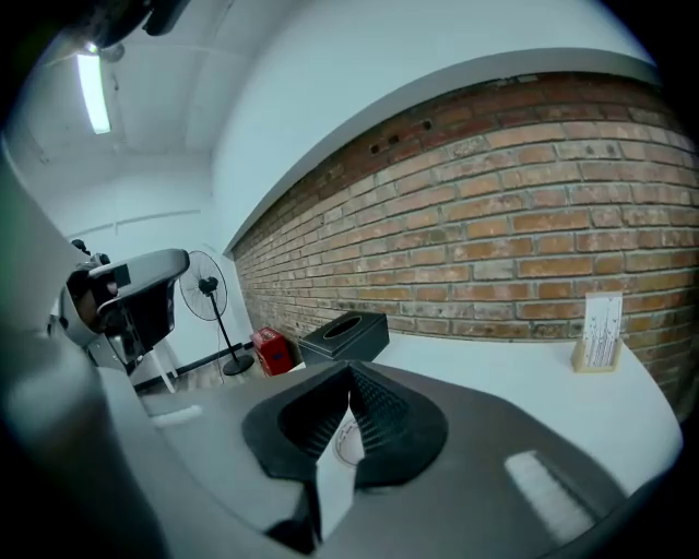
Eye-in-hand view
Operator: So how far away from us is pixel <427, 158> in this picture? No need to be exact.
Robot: 423 mm
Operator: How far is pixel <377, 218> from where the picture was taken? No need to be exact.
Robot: 589 mm
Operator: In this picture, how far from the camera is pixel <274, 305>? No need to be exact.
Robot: 1411 mm
